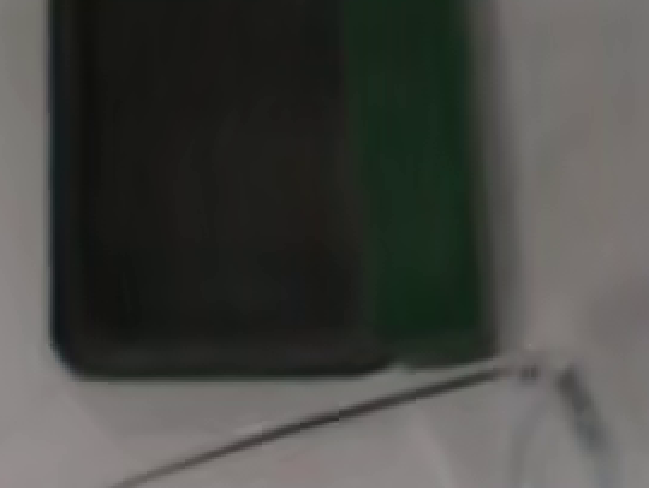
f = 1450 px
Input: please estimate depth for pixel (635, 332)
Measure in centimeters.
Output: Approximately 28.9cm.
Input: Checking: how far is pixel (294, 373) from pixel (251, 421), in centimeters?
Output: Approximately 1.2cm.
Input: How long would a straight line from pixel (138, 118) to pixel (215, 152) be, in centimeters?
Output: Approximately 1.6cm.
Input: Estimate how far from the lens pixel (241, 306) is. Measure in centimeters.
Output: Approximately 27.6cm.
